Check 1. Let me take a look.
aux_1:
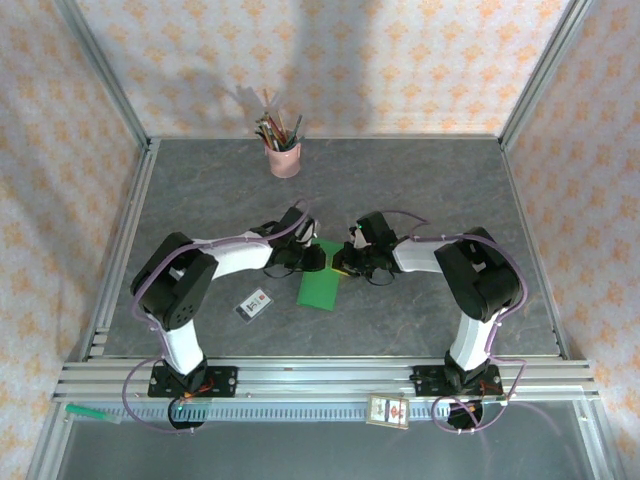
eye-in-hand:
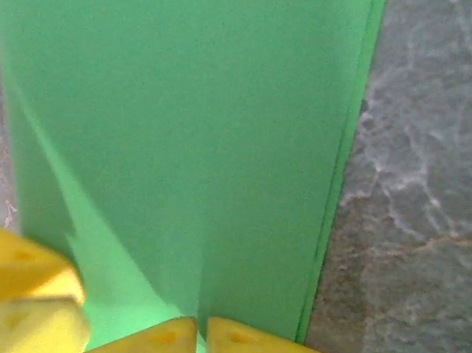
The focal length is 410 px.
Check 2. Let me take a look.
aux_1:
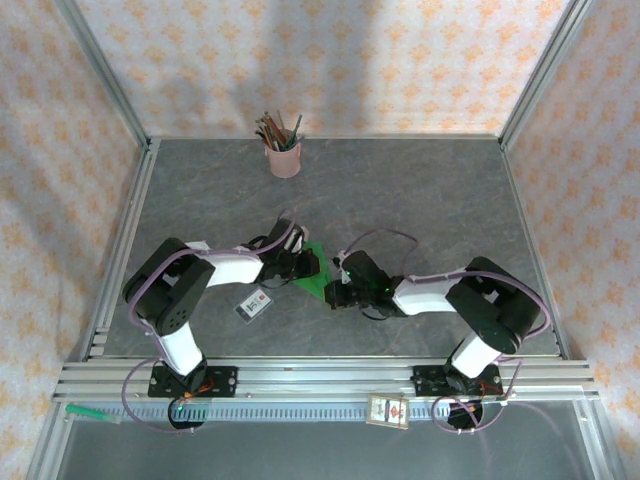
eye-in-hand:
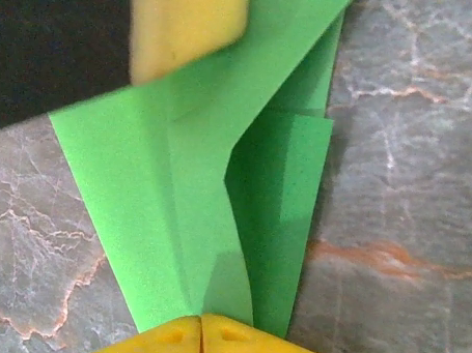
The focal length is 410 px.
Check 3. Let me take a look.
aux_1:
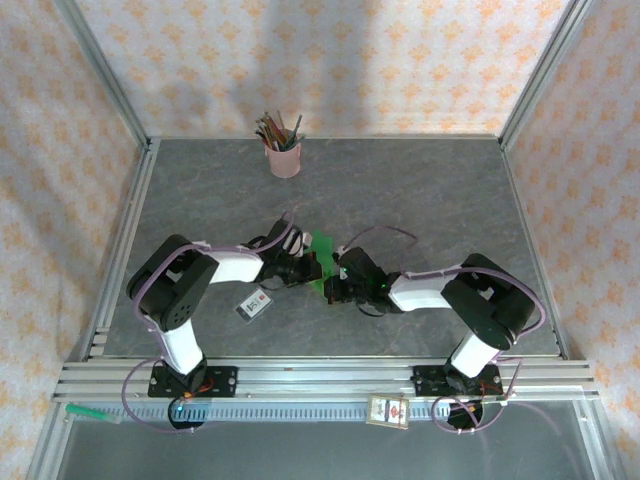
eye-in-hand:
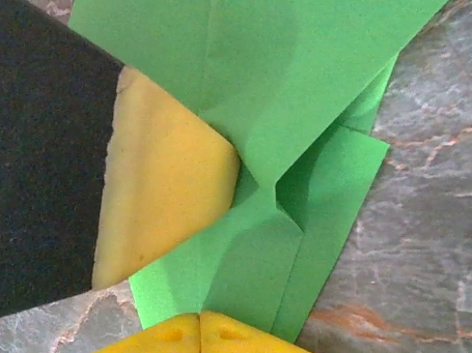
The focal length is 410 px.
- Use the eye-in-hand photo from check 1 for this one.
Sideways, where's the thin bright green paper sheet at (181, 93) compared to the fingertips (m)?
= left by 0.005
